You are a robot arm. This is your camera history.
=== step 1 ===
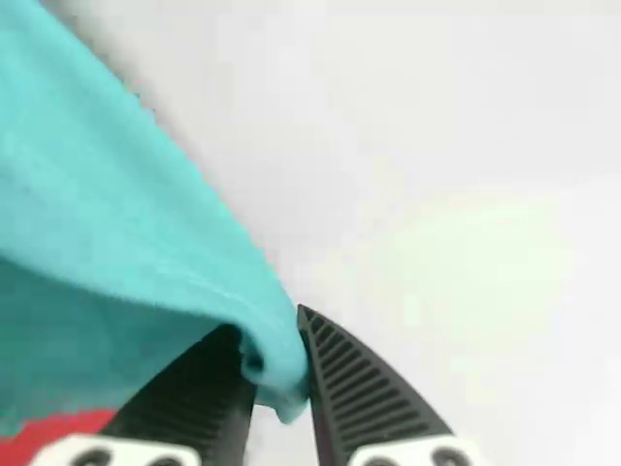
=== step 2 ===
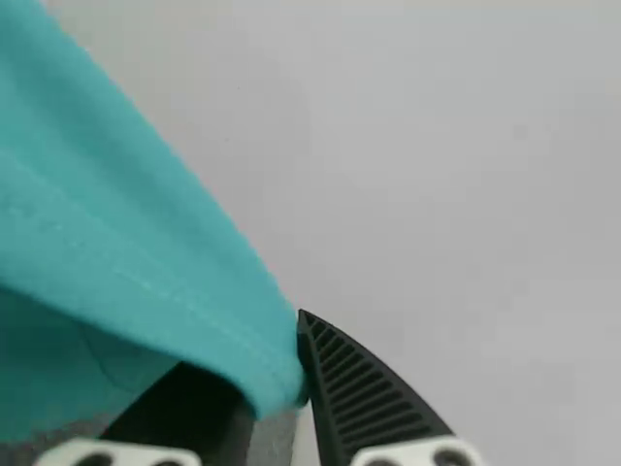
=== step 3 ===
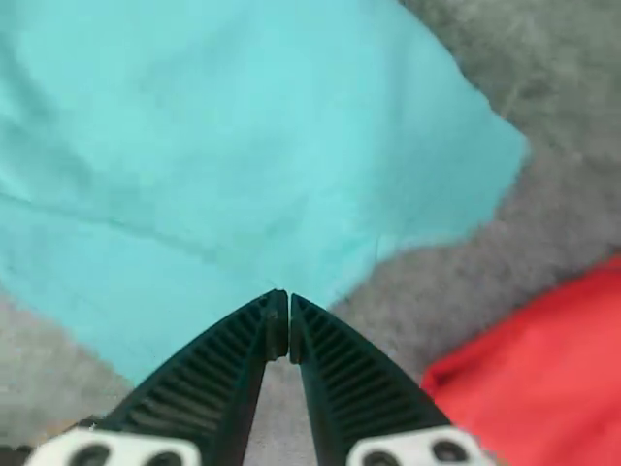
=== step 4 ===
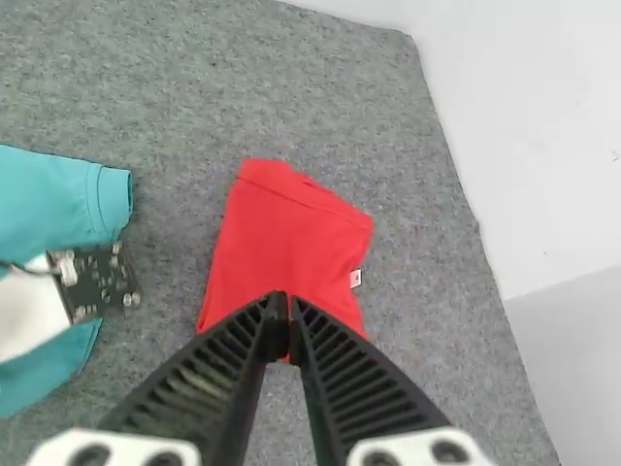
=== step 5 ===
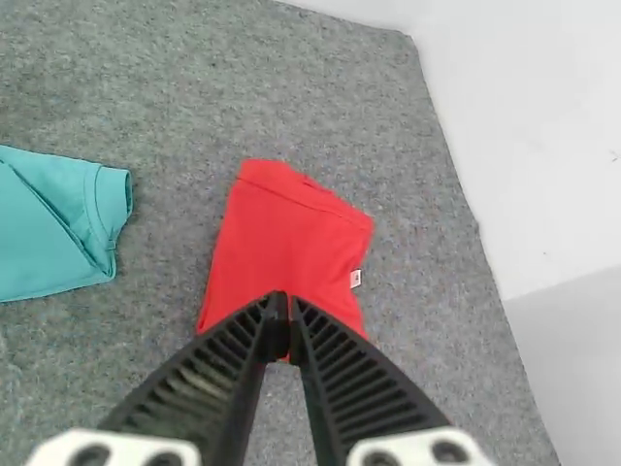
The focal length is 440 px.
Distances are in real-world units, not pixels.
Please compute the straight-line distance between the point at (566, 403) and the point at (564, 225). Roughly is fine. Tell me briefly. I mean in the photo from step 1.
Roughly 18 centimeters.
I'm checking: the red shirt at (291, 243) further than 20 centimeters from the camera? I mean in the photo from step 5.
yes
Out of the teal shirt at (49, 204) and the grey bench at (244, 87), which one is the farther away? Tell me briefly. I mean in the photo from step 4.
The grey bench is further away.
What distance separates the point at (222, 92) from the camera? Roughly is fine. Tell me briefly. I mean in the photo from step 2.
I'd say 51 centimeters.
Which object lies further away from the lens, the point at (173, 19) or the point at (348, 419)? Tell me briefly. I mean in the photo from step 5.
The point at (173, 19) sits farther back.
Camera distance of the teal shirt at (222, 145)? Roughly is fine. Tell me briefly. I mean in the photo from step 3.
The camera is 18 centimeters from the teal shirt at (222, 145).
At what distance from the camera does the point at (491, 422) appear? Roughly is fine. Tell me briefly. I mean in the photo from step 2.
Close to 47 centimeters.
